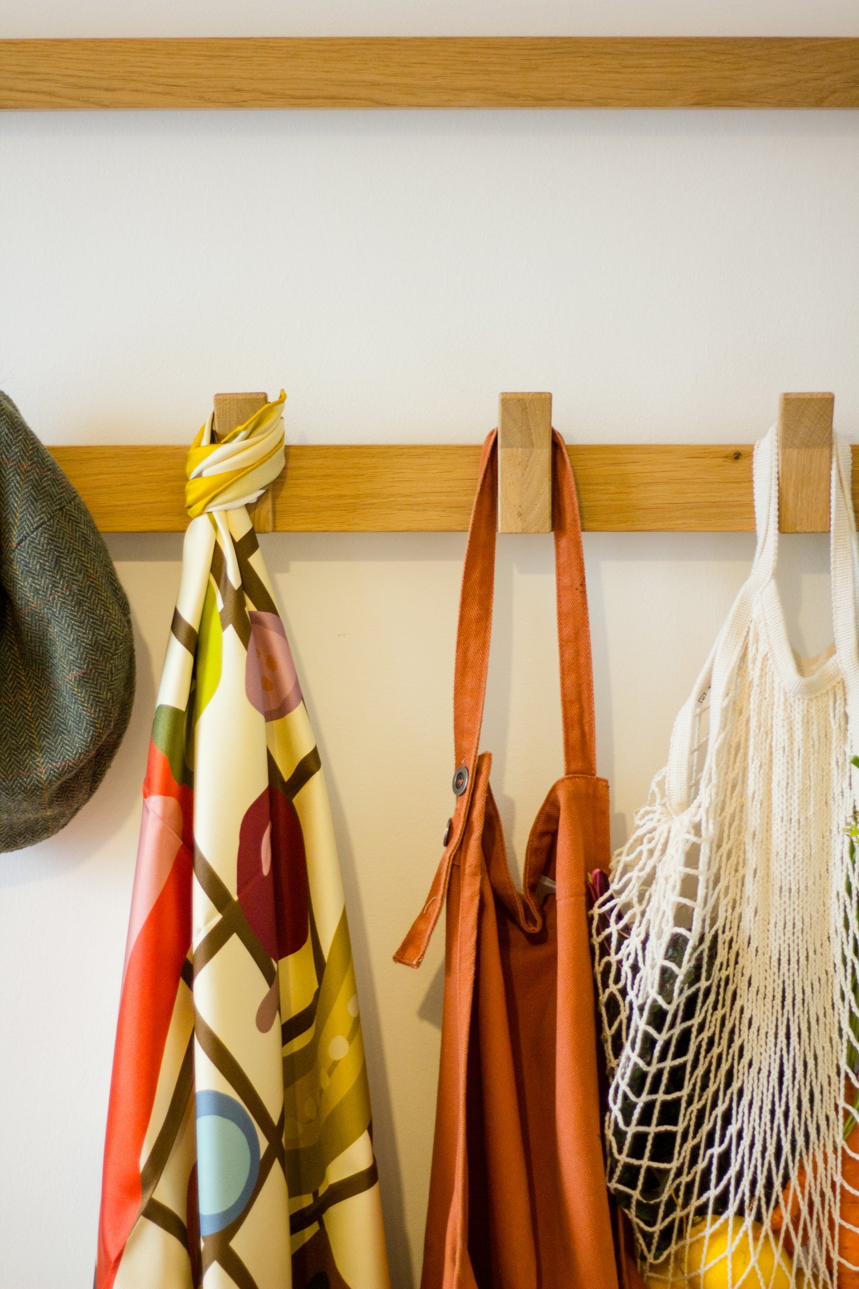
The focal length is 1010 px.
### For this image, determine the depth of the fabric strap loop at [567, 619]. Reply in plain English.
It's about 74.4 cm away.

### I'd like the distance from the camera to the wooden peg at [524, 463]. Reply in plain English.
Roughly 72.8 cm from the viewpoint.

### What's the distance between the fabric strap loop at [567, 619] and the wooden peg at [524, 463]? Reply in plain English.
Roughly 11.8 cm.

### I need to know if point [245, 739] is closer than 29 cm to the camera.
nope

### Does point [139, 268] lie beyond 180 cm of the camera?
nope

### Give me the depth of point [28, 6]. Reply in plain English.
Depth: 78.7 cm.

